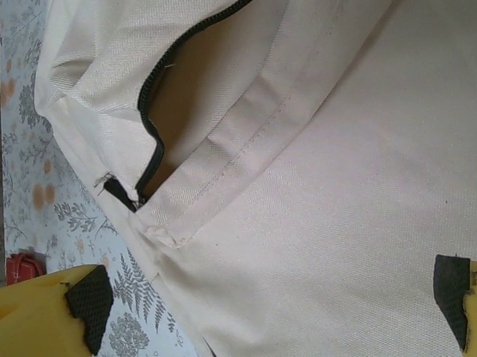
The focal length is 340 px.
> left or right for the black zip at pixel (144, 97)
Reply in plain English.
Relative to my fingers, the black zip at pixel (144, 97) is on my left.
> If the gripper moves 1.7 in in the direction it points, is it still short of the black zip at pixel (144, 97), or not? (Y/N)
Y
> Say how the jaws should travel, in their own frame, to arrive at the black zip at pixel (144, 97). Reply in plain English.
In the end effector's own frame, reaching the black zip at pixel (144, 97) takes a move of 2.3 in left, 1.1 in up and 3.2 in forward.
